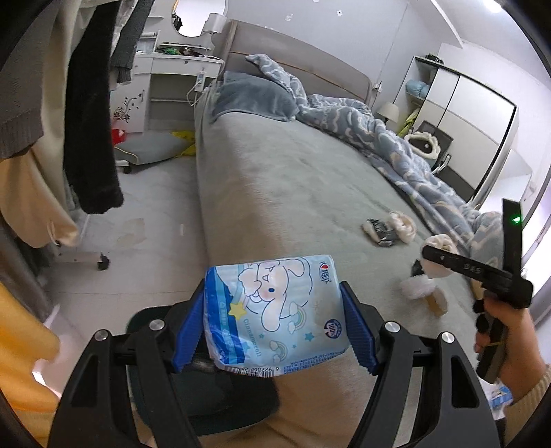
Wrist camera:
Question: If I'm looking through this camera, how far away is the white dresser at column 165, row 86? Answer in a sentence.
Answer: From the lens, the white dresser at column 165, row 86 is about 117.5 cm away.

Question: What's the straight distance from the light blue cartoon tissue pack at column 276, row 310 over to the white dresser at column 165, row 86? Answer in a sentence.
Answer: Measured point to point, the light blue cartoon tissue pack at column 276, row 310 and the white dresser at column 165, row 86 are 175.1 cm apart.

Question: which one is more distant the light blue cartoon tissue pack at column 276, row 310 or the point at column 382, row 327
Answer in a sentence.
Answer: Checking the light blue cartoon tissue pack at column 276, row 310 against the point at column 382, row 327, the farther from the camera turns out to be the light blue cartoon tissue pack at column 276, row 310.

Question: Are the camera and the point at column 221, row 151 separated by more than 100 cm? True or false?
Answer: false

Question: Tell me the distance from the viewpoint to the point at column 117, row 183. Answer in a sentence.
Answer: The distance from the camera to the point at column 117, row 183 comes out to 38.6 cm.

